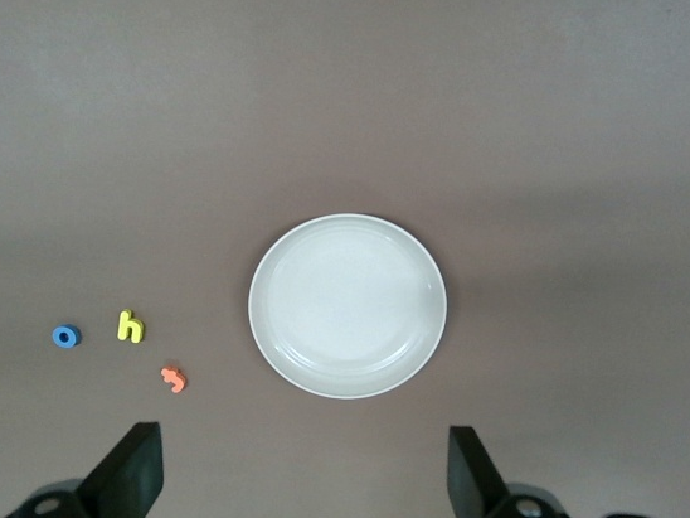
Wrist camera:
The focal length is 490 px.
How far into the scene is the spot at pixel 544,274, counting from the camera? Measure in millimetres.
The spot at pixel 544,274 sits 500 millimetres from the camera.

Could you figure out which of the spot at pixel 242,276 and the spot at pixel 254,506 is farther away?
Comparing the spot at pixel 242,276 with the spot at pixel 254,506, the object at greater depth is the spot at pixel 254,506.

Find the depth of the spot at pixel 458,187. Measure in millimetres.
The scene depth at the spot at pixel 458,187 is 477 millimetres.

